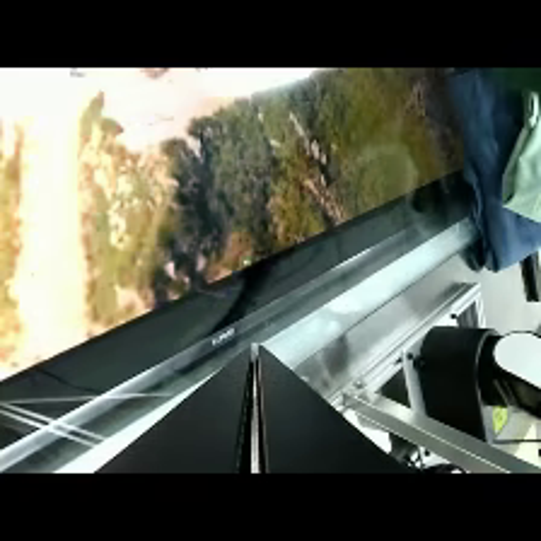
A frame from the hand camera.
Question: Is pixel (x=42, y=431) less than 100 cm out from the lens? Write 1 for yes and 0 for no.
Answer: 1

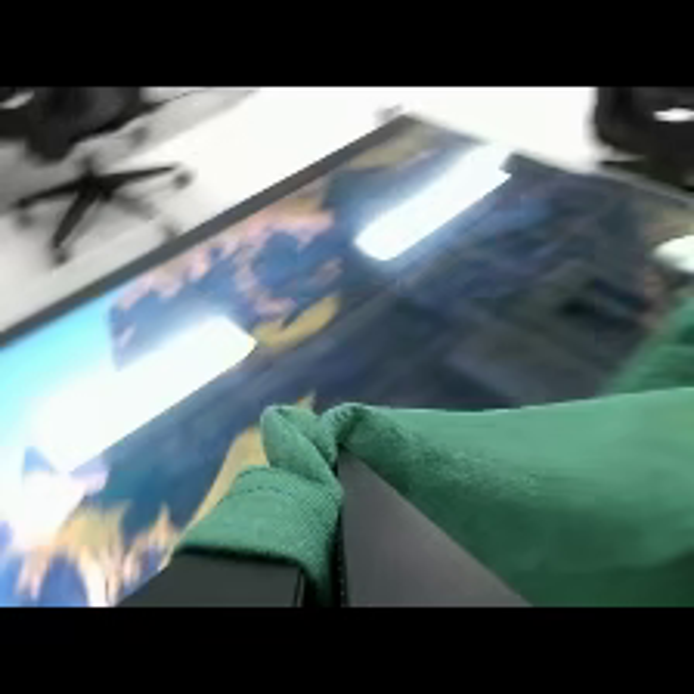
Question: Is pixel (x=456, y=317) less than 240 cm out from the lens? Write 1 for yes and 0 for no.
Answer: 1

